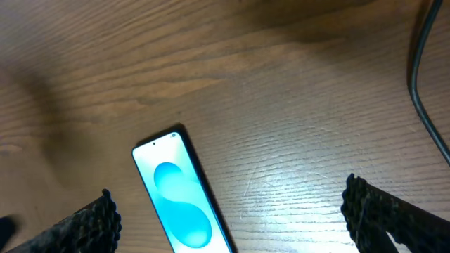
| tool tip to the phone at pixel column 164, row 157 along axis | 13.6 cm |
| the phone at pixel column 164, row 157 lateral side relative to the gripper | left |
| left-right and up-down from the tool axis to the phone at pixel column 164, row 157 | 6.3 cm left, 6.1 cm down |
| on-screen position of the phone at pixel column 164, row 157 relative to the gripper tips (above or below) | above |
